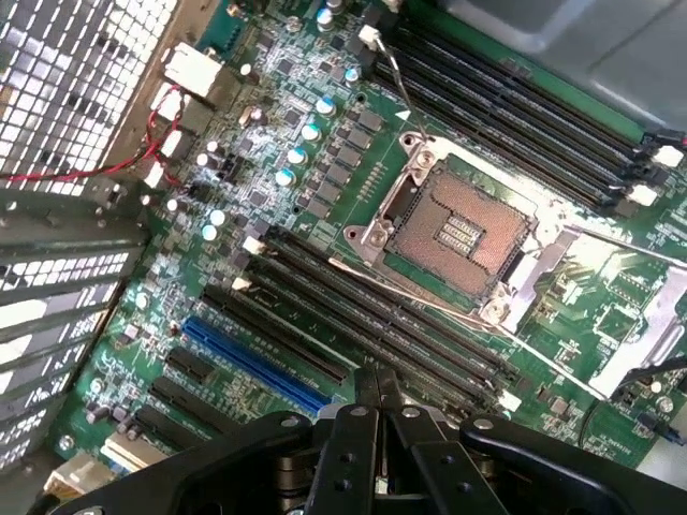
Operator: Can you measure pixel [366, 96] to the motherboard at [301, 162] (centimetres)? Reply in plain English.
Robot: I get 4.8 centimetres.
Operator: Can you measure pixel [231, 206] to pixel [340, 141] (centimetres)? Reply in plain English.
Robot: I get 6.9 centimetres.
Operator: Can you measure pixel [441, 276] to pixel [594, 150] (centimetres)? Reply in plain English.
Robot: I get 9.6 centimetres.
Operator: Can you measure pixel [158, 185] to pixel [458, 205] (centimetres)? Reply in plain English.
Robot: I get 15.5 centimetres.
